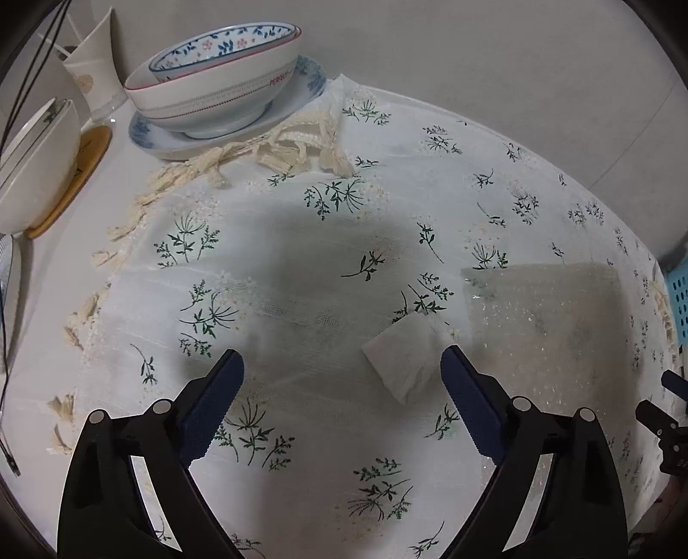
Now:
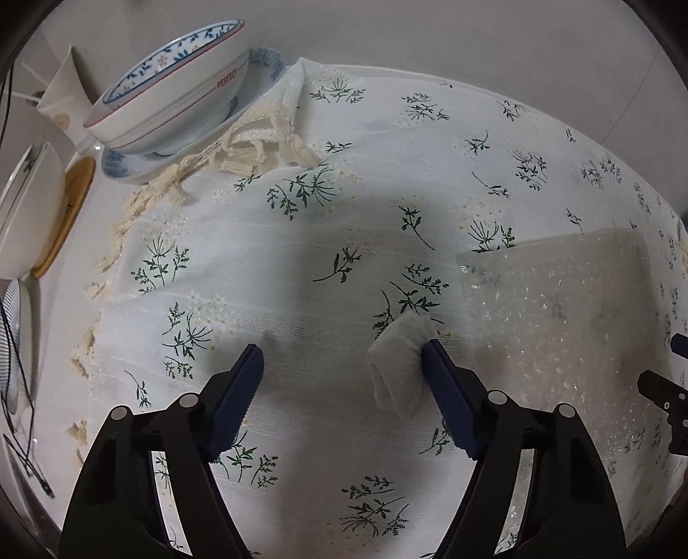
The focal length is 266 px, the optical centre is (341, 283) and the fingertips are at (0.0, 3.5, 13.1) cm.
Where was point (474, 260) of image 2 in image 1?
[475, 275]
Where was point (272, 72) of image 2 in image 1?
[309, 81]
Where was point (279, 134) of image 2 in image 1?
[324, 141]
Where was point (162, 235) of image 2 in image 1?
[192, 213]
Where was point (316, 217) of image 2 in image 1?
[346, 221]
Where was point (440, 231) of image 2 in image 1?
[449, 249]
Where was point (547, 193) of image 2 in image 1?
[537, 228]
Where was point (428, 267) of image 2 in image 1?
[438, 277]
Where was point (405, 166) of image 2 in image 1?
[423, 189]
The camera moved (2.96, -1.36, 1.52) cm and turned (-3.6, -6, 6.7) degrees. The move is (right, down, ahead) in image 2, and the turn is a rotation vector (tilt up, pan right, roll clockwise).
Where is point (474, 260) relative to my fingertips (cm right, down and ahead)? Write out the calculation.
In image 1: (475, 275)
Lens distortion: too large to triangulate
Estimated depth ≈ 13.6 cm
Right of the camera ≈ 7.5 cm
Down from the camera ≈ -1.3 cm
Offset = (right, down, depth) - fingertips = (7.5, -1.3, 13.6) - (0.0, 3.5, 13.1) = (7.5, -4.8, 0.5) cm
Would the fingertips close on that exact spot? no
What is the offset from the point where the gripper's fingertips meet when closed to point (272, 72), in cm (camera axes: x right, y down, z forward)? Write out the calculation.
In image 1: (309, 81)
Lens distortion: too large to triangulate
Estimated depth ≈ 17.9 cm
Right of the camera ≈ -6.3 cm
Down from the camera ≈ -19.3 cm
Offset = (right, down, depth) - fingertips = (-6.3, -19.3, 17.9) - (0.0, 3.5, 13.1) = (-6.3, -22.8, 4.8) cm
Would the fingertips close on that exact spot? no
